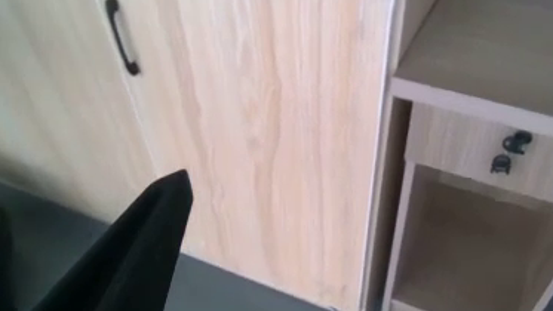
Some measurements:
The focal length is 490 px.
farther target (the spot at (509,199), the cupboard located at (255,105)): the spot at (509,199)
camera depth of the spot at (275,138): 28 in
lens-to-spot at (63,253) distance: 46 in
